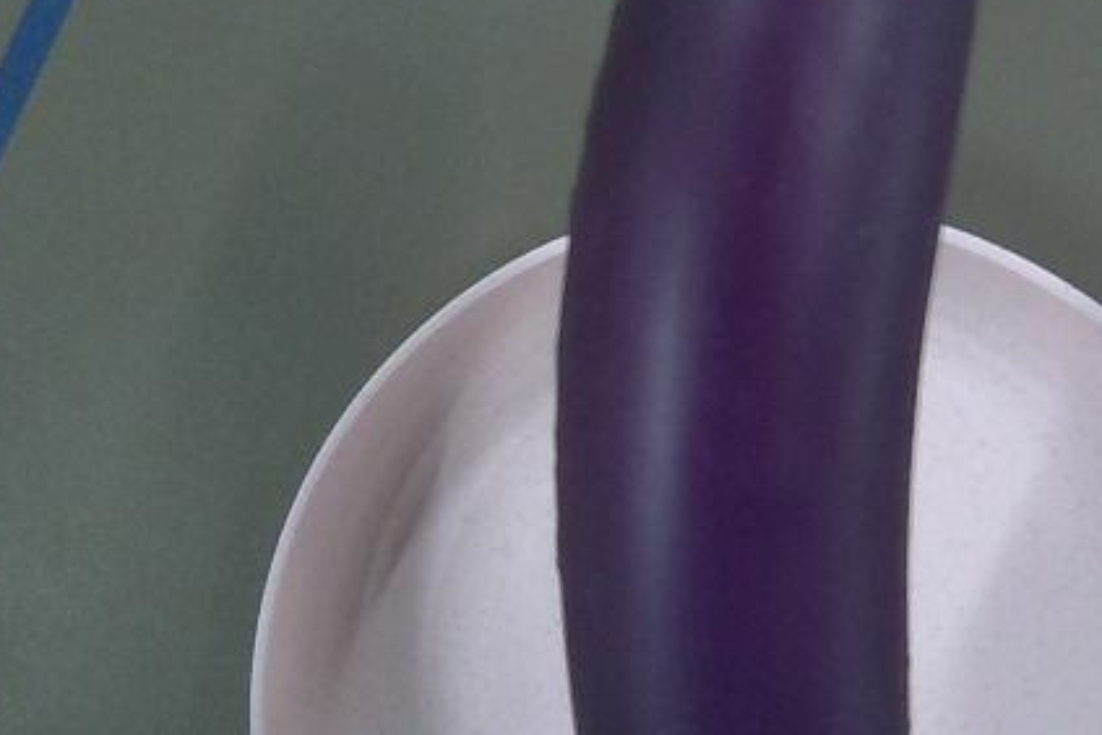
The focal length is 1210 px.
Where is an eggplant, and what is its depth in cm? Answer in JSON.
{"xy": [762, 183], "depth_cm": 11.7}
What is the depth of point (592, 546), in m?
0.125
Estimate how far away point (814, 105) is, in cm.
11.9
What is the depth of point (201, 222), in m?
0.272
